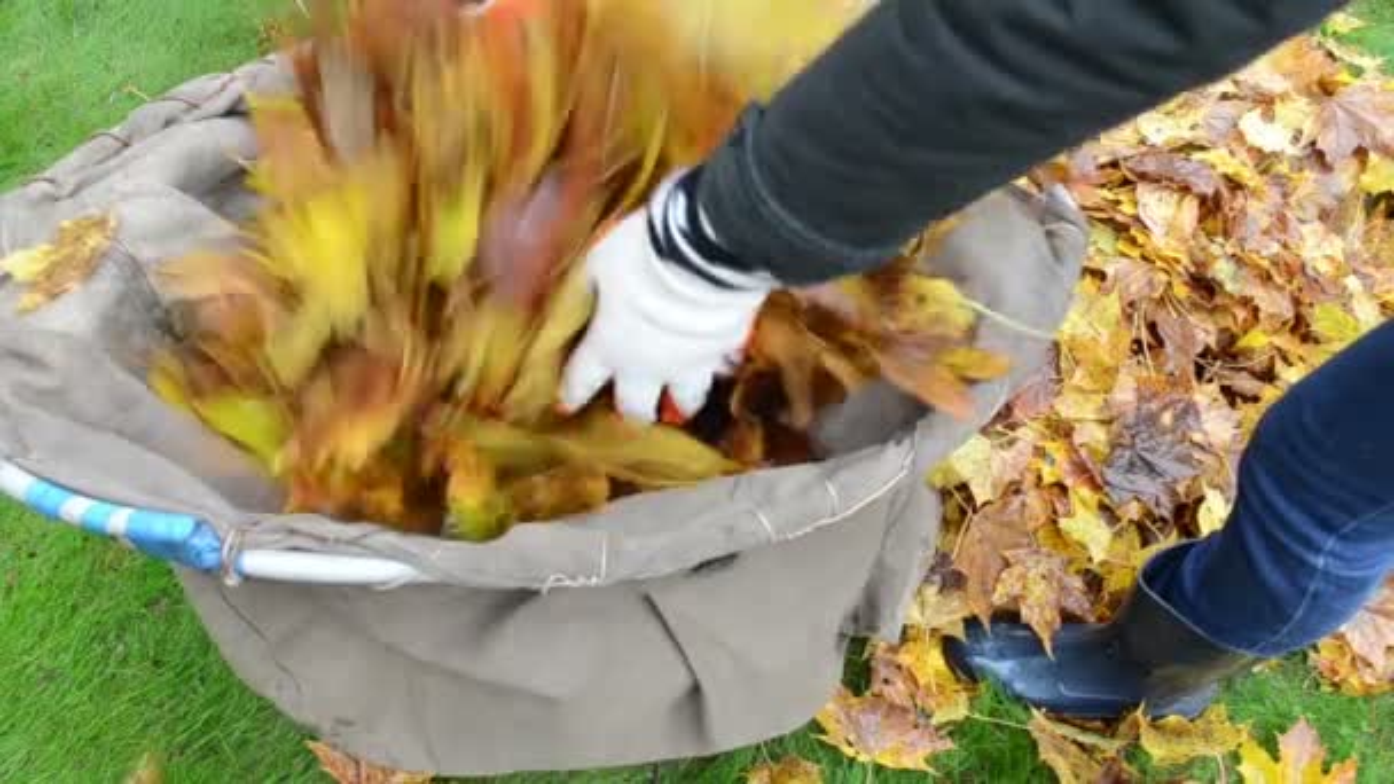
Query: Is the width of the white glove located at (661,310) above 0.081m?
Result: Yes
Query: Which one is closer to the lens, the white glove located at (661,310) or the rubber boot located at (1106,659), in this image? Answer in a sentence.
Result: Looking at the white glove located at (661,310) and the rubber boot located at (1106,659), what sits nearer the lens is the white glove.
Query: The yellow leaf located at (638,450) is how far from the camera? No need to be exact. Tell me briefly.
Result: The yellow leaf located at (638,450) sits 1.4m from the camera.
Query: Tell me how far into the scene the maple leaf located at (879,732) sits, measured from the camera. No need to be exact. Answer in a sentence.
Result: By my estimate, the maple leaf located at (879,732) is 1.8m from the camera.
